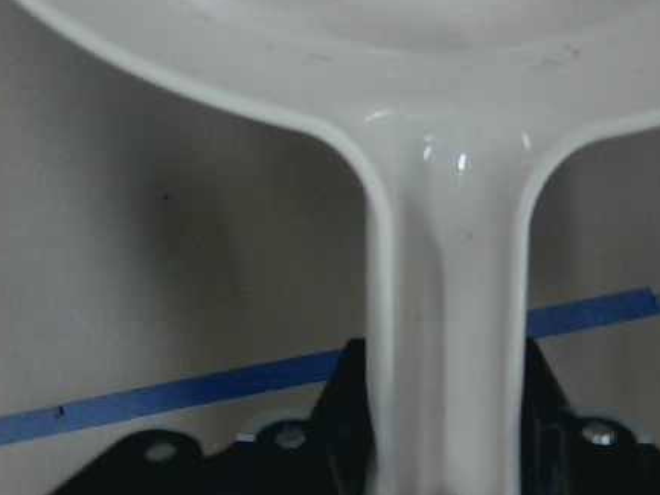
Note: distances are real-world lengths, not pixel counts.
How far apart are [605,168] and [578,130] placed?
0.252ft

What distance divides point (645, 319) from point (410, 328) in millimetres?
118

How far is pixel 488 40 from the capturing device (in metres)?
0.18

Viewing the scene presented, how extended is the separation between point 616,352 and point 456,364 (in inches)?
4.40

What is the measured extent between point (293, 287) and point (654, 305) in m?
0.11

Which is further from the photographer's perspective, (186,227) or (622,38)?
(186,227)

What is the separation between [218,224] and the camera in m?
0.22

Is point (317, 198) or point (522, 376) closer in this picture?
point (522, 376)

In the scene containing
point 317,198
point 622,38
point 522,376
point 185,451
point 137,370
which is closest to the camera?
point 185,451

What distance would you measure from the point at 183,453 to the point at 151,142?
12.6cm

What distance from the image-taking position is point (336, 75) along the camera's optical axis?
16.5 centimetres

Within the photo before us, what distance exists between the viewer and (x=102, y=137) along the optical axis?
0.21 meters

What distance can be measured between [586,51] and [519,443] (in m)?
0.10

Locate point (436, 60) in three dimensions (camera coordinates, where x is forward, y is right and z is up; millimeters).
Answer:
(180, 27, 48)

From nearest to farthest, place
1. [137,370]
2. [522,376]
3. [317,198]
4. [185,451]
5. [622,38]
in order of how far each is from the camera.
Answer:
[185,451], [522,376], [622,38], [317,198], [137,370]

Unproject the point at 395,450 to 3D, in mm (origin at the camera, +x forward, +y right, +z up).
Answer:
(136, 12, -38)

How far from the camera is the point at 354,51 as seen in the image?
0.594ft

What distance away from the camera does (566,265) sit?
216 millimetres

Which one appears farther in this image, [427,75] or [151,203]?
[151,203]

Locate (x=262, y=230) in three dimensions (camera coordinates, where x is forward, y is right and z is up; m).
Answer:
(0.219, -0.020, 0.005)

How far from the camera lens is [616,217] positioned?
0.21 meters

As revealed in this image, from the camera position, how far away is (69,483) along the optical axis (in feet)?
0.33

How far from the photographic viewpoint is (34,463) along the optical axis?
0.812 ft
